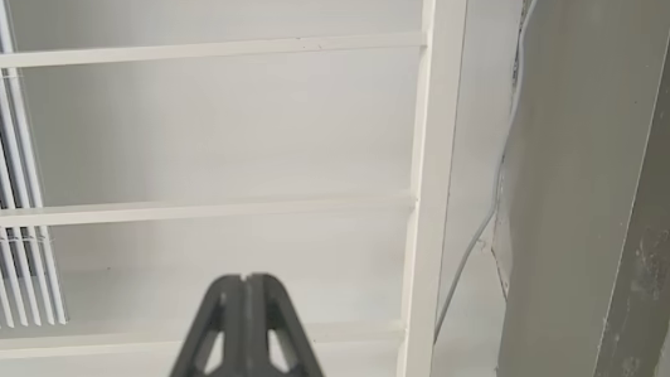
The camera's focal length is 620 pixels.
Which lies at the greater depth: the surface at [14, 184] or the surface at [530, 274]?
(1) the surface at [530, 274]
(2) the surface at [14, 184]
Answer: (1) the surface at [530, 274]
Which is closer to the camera if you compare the surface at [364, 173] and the surface at [35, 296]?
(1) the surface at [35, 296]
(2) the surface at [364, 173]
Answer: (1) the surface at [35, 296]
Please determine whether the surface at [227, 169] is closer to the camera than the surface at [547, 375].
(1) Yes
(2) No
Answer: (2) No
Please report the distance between the lens and the surface at [105, 315].
(1) 35.1 cm
(2) 59.3 cm
(3) 100.2 cm
Answer: (3) 100.2 cm
